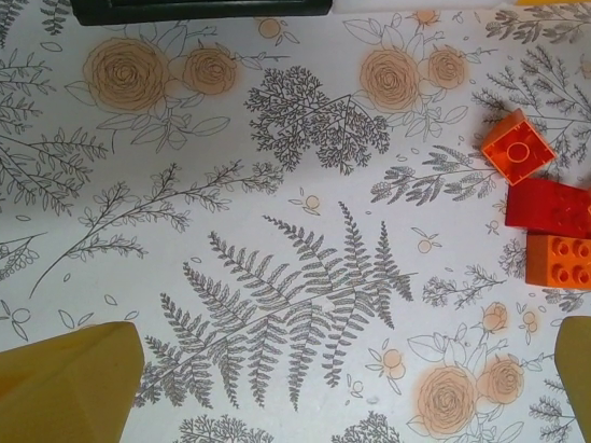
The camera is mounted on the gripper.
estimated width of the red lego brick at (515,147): 3.1 centimetres
